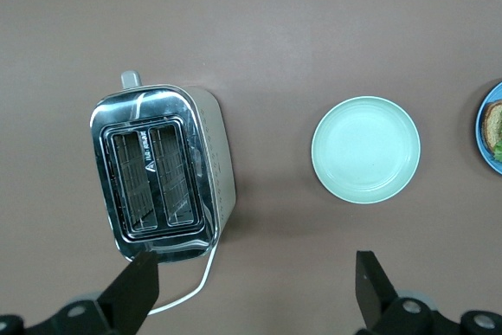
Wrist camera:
The left-right offset of the toaster with respect to the end effector is 15.5 cm to the left.
